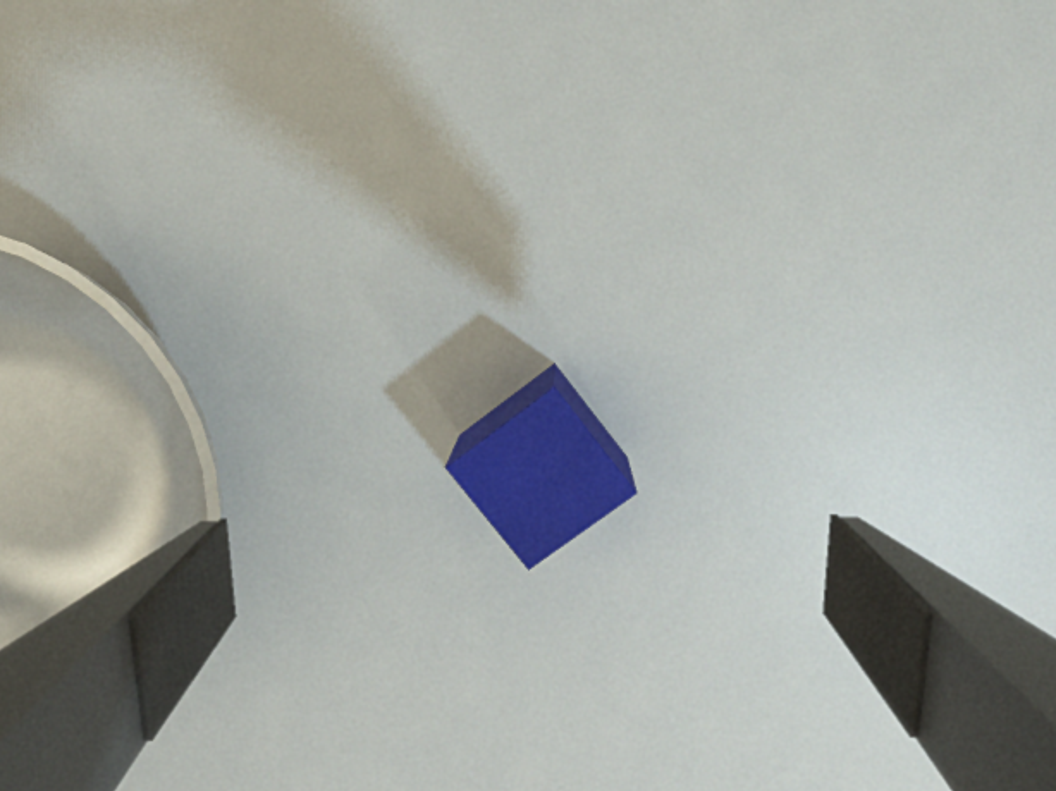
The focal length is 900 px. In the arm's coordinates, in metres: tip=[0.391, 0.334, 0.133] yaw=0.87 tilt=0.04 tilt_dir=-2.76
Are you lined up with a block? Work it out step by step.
Block: pixel (542, 468)
Spot straight below the gripper: (537, 457)
Error right in the picture ~ 0.001 m
Error up in the picture ~ -0.003 m
Picture right, in the arm's axes = (cos(yaw), sin(yaw)) = (cos(0.87), sin(0.87)) = (0.645, 0.764)
Picture up, in the arm's axes = (-sin(yaw), cos(yaw)) = (-0.764, 0.645)
Move = error right * picture right + error up * picture up = 0.001 * (0.645, 0.764) + (-0.003) * (-0.764, 0.645) = (0.003, -0.001) m
Goal = tip + move = (0.391, 0.334) + (0.003, -0.001) = (0.394, 0.333) m
Length of the move = sqrt(0.003**2 + (-0.001)**2) = 0.003 m
Lined up (within 0.02 m)? 0.003 < 0.02, so yes
